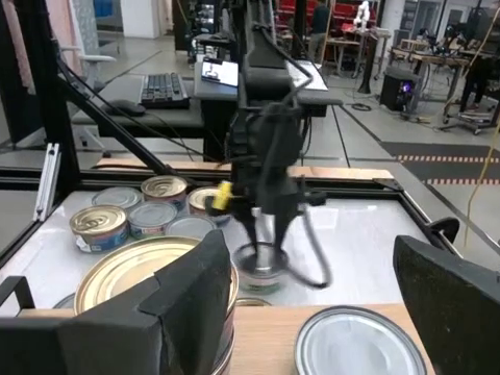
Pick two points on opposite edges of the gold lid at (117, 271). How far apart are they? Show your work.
Real size ~ 6.8 cm
Endpoints: (75, 297), (179, 236)
Size in pixels = sqrt((179 - 75)**2 + (297 - 236)**2) = 121 px
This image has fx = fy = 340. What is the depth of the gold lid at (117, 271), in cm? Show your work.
Distance from the camera = focal length * real size / size in pixels = 340 * 6.8 / 121 = 19.1 cm
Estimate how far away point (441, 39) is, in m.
4.954
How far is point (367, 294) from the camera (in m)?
0.534
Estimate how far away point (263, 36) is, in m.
0.514
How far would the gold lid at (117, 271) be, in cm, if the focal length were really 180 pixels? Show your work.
Distance from the camera = focal length * real size / size in pixels = 180 * 6.8 / 121 = 10.1 cm
